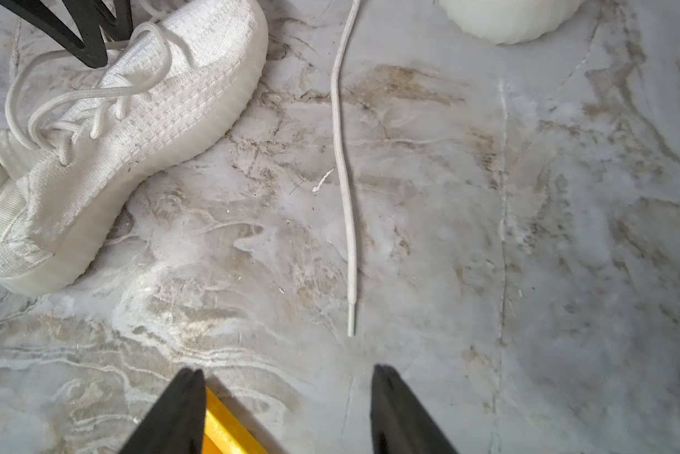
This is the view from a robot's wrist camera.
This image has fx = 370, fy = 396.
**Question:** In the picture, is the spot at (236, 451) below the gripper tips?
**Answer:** yes

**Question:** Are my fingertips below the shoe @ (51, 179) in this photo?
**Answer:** yes

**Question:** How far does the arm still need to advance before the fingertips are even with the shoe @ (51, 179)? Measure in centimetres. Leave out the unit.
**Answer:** 11.8

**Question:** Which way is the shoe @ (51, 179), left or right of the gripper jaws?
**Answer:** left

